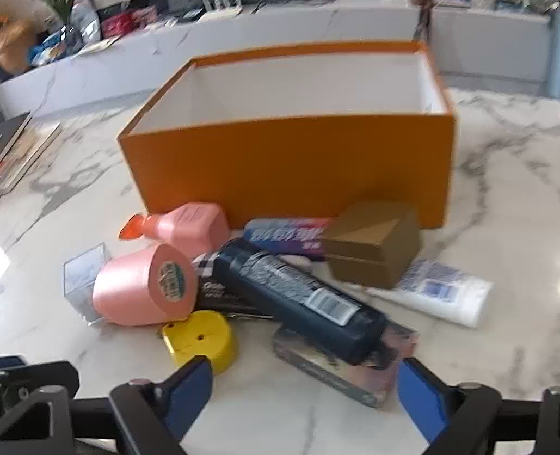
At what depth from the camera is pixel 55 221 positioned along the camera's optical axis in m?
0.481

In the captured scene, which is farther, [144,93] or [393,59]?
[144,93]

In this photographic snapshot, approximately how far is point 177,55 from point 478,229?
1802 millimetres

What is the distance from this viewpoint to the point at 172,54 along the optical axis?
1795 mm

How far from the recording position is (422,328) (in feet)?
0.934

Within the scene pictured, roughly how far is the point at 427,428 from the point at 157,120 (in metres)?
0.404

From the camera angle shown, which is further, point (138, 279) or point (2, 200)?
point (2, 200)

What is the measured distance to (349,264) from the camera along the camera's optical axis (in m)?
0.309

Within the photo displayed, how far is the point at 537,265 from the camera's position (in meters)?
0.307

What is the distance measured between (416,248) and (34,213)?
1.651 feet

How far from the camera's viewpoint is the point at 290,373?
27.6cm

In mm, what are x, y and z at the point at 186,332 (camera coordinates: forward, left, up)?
(293, 70, -77)

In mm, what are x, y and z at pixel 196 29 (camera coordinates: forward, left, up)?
(1693, 391, 913)

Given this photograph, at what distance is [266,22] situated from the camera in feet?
5.331

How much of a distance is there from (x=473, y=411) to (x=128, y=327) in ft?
1.030

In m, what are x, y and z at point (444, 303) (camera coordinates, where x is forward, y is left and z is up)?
(0.270, -0.117, -0.053)

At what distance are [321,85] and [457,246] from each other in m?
0.272

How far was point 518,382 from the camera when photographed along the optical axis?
0.235 m

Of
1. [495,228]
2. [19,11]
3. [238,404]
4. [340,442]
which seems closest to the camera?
[340,442]

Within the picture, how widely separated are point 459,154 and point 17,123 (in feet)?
2.576

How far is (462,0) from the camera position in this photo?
4.869ft

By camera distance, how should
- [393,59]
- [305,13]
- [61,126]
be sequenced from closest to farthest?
[393,59] < [61,126] < [305,13]
